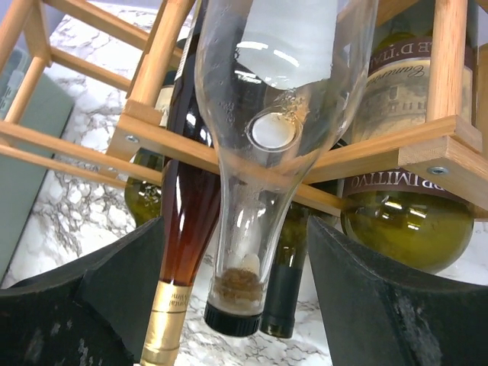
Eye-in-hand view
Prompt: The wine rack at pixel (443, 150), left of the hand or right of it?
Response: Easy: right.

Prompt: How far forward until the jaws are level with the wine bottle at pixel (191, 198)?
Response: Looks like 57 millimeters.

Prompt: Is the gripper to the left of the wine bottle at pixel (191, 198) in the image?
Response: Nope.

